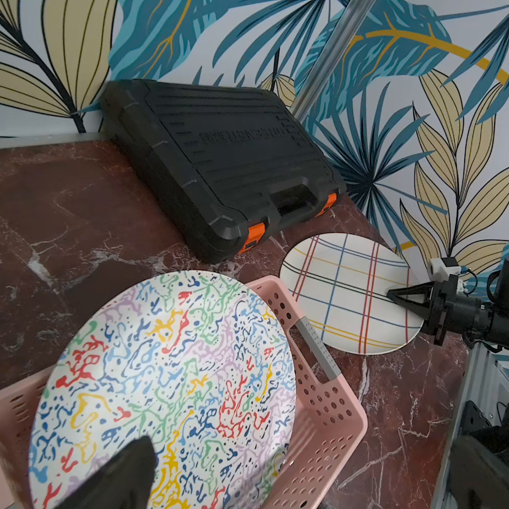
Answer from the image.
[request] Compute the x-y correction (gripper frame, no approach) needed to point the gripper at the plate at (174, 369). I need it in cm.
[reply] left by 12.0cm, then down by 12.0cm
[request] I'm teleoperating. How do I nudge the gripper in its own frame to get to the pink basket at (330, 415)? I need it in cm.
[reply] right by 3.9cm, then down by 24.2cm, then forward by 21.6cm
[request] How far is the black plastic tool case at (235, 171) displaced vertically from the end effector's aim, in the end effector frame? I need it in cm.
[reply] up by 0.6cm
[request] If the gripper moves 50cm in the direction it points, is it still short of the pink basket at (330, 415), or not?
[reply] no
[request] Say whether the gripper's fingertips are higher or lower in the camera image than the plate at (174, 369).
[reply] lower
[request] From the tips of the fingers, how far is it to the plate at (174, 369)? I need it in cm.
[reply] approximately 23.5cm
